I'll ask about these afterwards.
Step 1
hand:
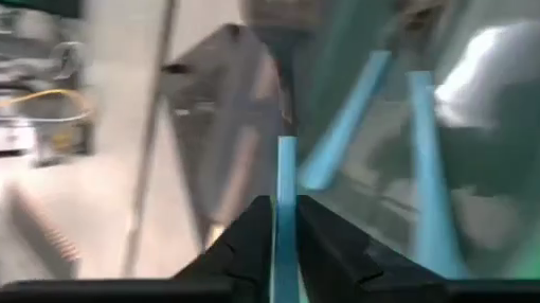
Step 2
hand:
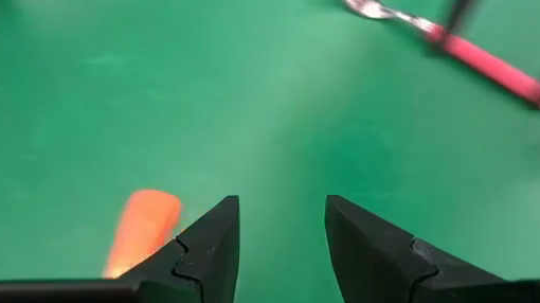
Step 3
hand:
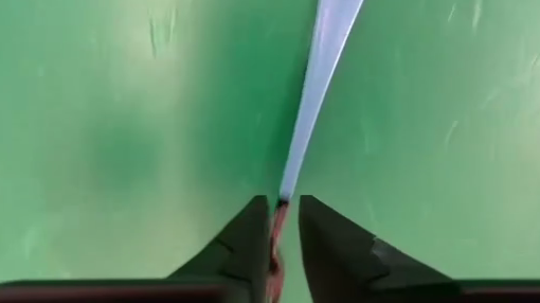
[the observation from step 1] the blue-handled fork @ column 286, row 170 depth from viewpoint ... 4 in
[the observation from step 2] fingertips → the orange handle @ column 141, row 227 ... 3 in
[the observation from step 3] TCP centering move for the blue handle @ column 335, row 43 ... right 1 in and up 2 in
